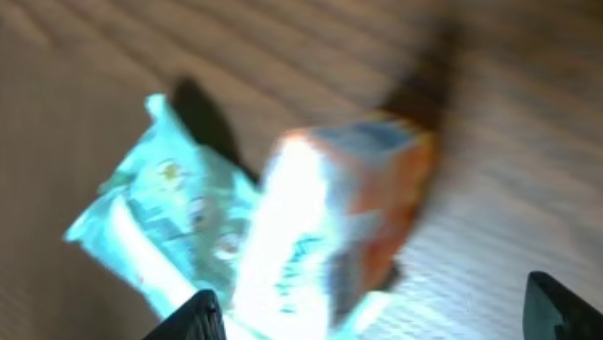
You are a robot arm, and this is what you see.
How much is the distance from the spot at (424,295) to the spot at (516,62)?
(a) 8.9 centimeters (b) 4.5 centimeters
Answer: (a)
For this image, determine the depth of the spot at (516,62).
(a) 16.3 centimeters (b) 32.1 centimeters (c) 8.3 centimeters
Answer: (a)
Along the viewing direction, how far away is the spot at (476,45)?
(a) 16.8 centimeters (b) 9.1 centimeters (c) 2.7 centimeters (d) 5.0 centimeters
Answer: (a)
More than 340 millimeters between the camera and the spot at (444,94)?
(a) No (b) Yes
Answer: (a)
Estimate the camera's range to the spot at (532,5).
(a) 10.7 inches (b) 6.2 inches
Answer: (b)
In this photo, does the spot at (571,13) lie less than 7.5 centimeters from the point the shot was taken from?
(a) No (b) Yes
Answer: (a)
